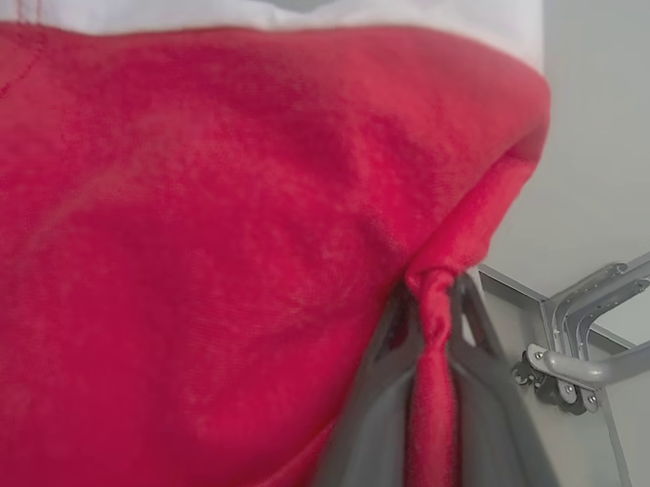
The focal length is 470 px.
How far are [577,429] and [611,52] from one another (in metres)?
0.598

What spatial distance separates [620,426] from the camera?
65.5 cm

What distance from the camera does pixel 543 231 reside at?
68.6cm

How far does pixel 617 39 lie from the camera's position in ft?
1.486

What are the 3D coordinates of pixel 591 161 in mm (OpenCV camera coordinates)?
(353, -112, 573)

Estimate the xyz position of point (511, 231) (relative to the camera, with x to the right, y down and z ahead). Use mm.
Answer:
(289, -20, 697)

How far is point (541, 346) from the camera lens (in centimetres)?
78.8

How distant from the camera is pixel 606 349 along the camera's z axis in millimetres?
771

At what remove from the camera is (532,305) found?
0.837 m

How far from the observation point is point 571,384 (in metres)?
0.724

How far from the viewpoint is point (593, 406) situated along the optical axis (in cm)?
72.8

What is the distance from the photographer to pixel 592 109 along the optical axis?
51.8 cm

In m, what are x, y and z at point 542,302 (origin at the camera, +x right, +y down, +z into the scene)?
(0.407, 0.112, 0.829)
